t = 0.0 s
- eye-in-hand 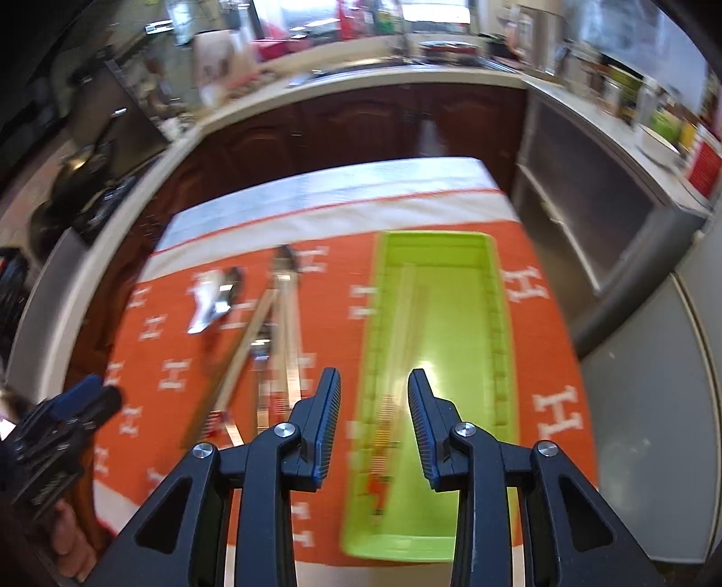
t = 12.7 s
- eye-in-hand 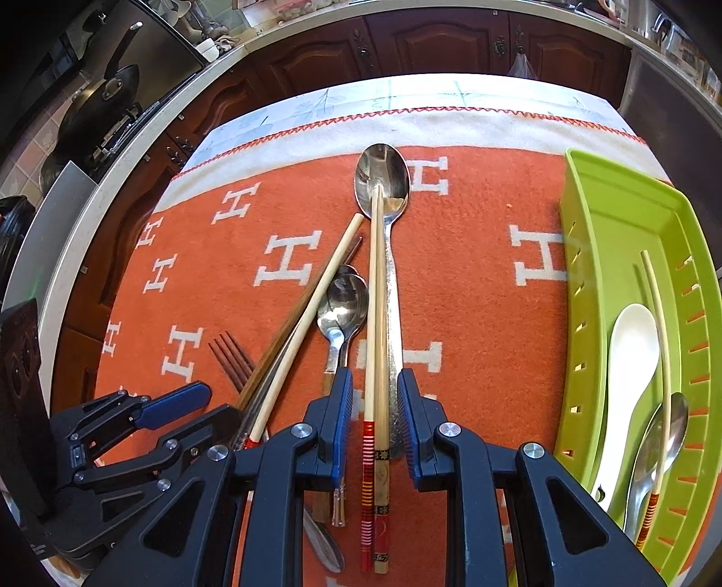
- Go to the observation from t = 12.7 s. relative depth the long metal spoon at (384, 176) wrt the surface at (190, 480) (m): 0.13
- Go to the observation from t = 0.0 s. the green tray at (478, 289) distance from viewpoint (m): 0.29
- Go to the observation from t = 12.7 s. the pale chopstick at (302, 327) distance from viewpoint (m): 0.16
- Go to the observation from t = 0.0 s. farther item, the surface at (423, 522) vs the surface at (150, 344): surface at (150, 344)
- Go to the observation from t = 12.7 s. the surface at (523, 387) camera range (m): 0.13
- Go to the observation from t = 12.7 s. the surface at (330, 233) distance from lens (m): 0.19
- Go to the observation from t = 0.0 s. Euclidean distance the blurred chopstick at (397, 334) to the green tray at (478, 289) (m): 0.10
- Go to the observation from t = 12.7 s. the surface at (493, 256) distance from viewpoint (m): 0.16
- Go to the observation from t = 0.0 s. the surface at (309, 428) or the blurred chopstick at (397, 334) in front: surface at (309, 428)
